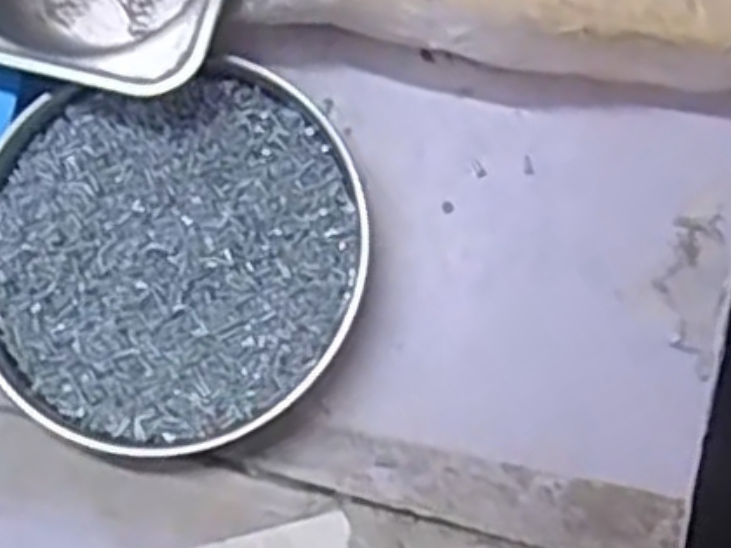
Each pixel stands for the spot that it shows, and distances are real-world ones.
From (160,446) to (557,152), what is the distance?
0.172 metres

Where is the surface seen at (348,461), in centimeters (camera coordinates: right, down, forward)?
(-0.5, 6.4, 38.3)

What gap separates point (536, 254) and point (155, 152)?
141mm

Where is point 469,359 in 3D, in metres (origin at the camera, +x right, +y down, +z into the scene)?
(0.037, 0.030, 0.387)

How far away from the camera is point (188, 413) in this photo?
0.373m

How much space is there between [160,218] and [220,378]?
0.202ft

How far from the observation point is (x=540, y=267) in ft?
1.276

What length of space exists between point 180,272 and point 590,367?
0.484 feet

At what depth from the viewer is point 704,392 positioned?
0.377 m

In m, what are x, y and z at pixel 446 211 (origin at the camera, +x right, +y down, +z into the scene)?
(0.029, -0.023, 0.393)

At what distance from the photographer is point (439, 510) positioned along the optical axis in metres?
0.379

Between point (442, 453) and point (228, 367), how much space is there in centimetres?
7.9

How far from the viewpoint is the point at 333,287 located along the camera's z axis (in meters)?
0.380

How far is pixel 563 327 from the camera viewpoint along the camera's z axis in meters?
0.387

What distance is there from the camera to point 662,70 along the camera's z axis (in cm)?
37.3

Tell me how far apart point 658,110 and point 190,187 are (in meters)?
0.171

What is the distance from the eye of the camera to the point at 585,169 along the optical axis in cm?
39.2

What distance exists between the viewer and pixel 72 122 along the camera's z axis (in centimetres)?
39.1
